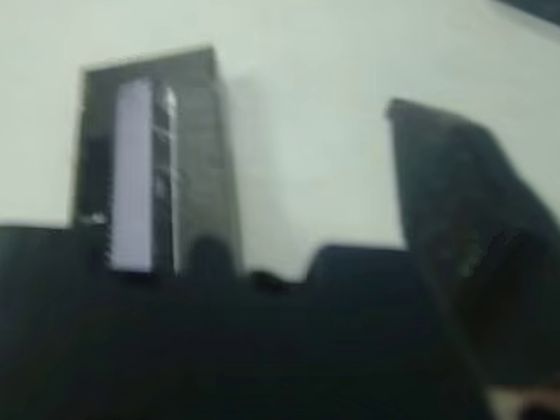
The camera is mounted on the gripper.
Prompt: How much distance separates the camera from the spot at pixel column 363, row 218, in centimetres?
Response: 17.5

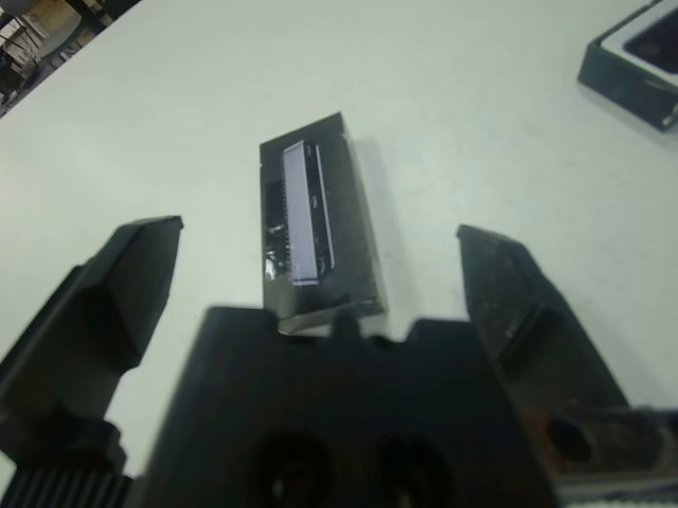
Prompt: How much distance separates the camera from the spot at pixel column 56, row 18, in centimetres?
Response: 172.5

